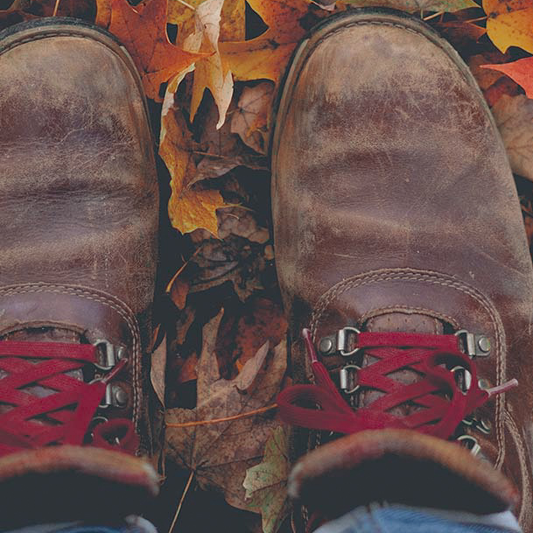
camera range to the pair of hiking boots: 50.7cm
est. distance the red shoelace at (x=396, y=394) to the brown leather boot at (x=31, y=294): 16.5cm
